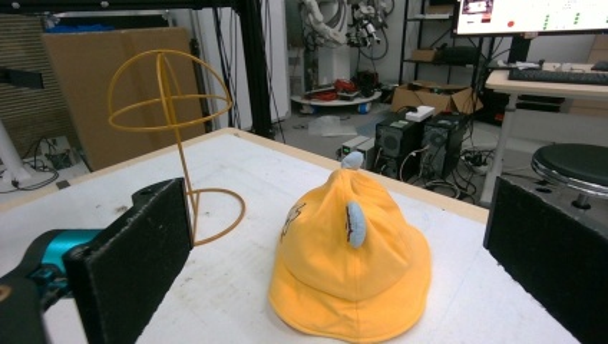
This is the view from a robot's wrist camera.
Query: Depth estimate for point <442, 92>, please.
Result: The depth is 258.7 cm.
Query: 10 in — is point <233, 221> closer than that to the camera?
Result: No
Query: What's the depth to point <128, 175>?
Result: It's 65.7 cm away.
